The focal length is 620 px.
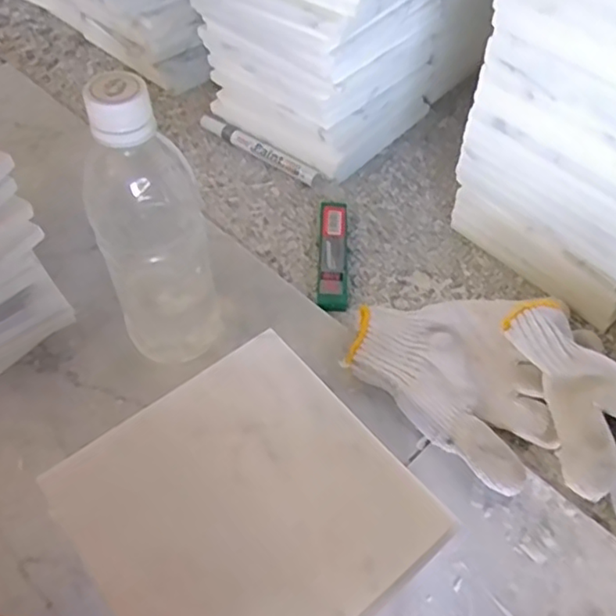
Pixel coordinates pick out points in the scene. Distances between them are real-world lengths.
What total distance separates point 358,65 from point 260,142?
13.2cm

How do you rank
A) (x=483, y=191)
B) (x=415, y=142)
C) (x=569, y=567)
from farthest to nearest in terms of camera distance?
(x=415, y=142)
(x=483, y=191)
(x=569, y=567)

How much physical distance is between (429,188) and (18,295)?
36.4 cm

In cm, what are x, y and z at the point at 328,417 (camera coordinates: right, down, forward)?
(1.1, 6.1, 33.9)

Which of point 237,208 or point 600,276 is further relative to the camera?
point 237,208

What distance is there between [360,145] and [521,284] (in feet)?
0.658

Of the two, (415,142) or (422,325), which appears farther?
(415,142)

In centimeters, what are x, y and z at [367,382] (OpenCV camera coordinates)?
(4.1, 5.1, 42.3)

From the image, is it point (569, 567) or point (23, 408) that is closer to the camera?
point (569, 567)

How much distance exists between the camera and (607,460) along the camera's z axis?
35.9 cm

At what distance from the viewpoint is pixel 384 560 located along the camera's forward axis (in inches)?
11.61

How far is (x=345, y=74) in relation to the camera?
0.493 meters

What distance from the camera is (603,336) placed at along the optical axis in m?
0.475

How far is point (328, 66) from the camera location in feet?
1.549

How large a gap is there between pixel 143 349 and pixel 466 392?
8.86 inches

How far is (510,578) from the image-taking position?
354mm

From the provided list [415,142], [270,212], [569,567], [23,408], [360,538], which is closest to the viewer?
[360,538]

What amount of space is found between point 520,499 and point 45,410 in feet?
1.039

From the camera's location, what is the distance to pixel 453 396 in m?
0.415

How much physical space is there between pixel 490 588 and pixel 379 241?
287 millimetres

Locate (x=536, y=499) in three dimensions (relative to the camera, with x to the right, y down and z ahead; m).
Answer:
(0.142, 0.118, 0.381)

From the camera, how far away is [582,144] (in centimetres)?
39.9

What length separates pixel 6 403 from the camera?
1.396ft
